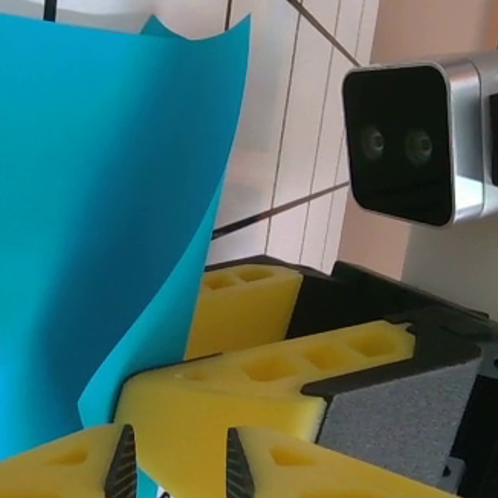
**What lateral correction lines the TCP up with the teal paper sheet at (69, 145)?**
left: 0.9 inches

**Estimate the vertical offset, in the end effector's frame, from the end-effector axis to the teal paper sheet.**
up: 1.3 inches

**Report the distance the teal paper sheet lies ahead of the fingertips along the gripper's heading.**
approx. 1.9 inches

